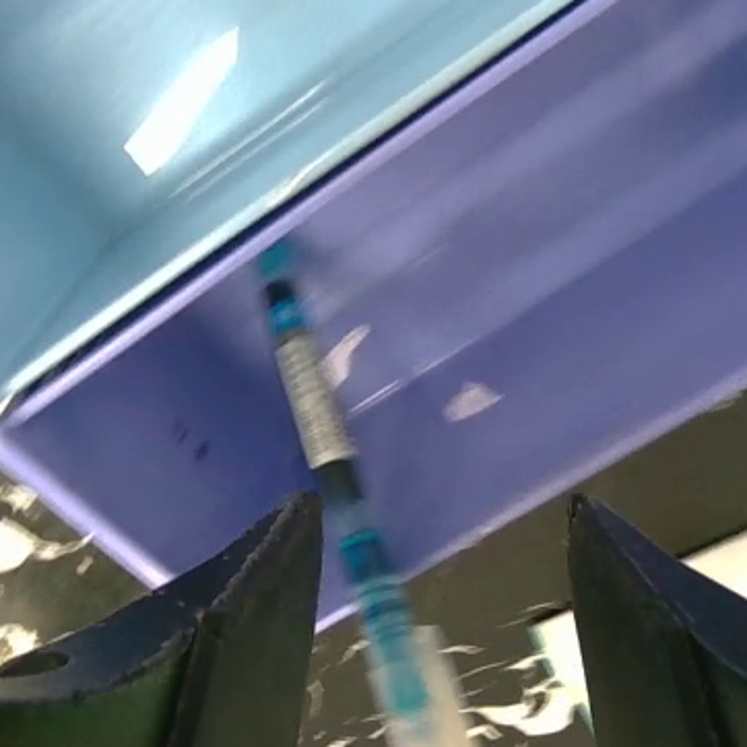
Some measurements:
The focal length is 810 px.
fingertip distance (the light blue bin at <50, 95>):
125 mm.
